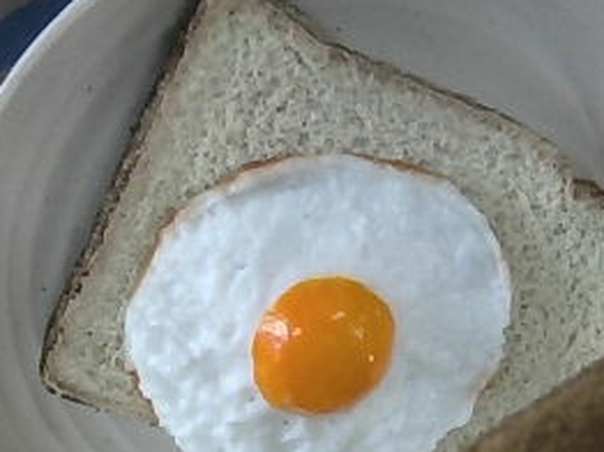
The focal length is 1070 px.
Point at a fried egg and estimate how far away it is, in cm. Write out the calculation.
Location: (316, 314)
Edges: (125, 326), (506, 326)
Size in pixels = 506 − 125 = 381 px
True size ≈ 9.1 cm
Depth = focal length × true size / size in pixels = 1070 × 9.1 / 381 = 25.6 cm
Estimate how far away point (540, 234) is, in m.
0.257
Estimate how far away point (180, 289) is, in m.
0.245
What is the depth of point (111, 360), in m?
0.260
